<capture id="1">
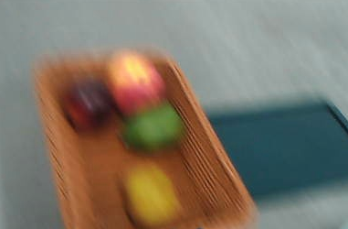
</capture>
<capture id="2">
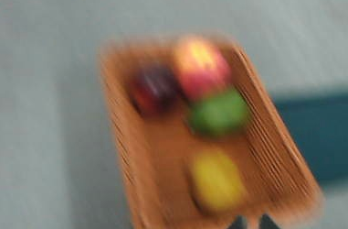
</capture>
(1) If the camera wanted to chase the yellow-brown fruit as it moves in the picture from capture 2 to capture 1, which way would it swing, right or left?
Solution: left
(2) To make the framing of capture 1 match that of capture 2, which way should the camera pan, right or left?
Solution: left
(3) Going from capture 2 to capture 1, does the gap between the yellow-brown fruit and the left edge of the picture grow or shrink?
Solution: shrink
